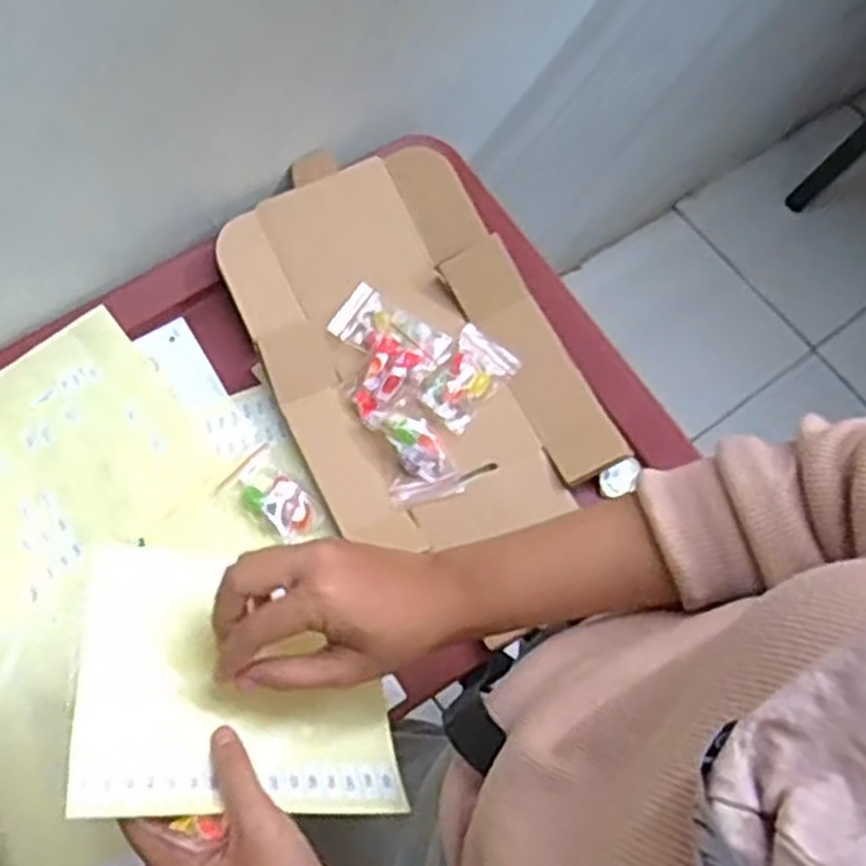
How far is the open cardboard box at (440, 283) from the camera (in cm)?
62.7
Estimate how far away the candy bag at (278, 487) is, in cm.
59.7
